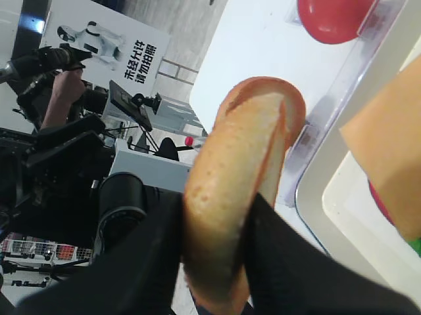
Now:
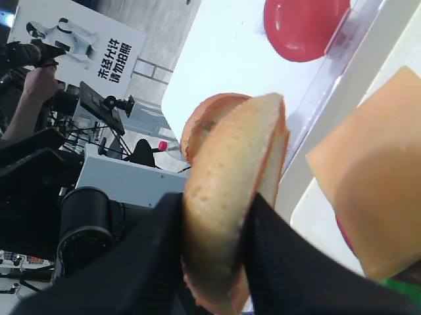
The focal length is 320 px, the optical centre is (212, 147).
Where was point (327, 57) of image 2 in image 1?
[359, 39]
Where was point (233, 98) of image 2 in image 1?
[265, 80]
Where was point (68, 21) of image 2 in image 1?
[96, 24]
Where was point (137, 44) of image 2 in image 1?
[162, 45]
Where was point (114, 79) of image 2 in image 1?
[140, 80]
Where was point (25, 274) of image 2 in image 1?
[55, 269]
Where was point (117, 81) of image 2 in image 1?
[142, 81]
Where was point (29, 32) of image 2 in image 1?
[60, 36]
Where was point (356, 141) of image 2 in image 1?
[391, 111]
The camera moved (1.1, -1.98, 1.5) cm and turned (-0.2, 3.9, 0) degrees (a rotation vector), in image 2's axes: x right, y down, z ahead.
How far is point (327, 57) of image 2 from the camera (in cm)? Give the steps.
Match in image 1: (359, 39)
Lens distortion: small
With the camera's turn undone = (359, 39) rotated by (0.2, -3.9, 0) degrees = (334, 41)
Parallax in y = 41 − 57 = -16 px
Pixels from centre = 41 − 147 = -106 px
Depth = (focal length × move down − pixels from centre × move ahead) / parallax = (320 × (-1.98) − (-106) × 1.5) / (-16) = (-633.6 − (-159)) / (-16) = -474.6 / (-16) = 29.7 cm
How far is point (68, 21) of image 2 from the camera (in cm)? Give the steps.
Match in image 1: (96, 24)
Lens distortion: small
With the camera's turn undone = (96, 24) rotated by (0.2, -3.9, 0) degrees = (71, 19)
Parallax in x = 71 − 68 = 3 px, too small to triangulate
Depth by eye ≈ 256.0 cm
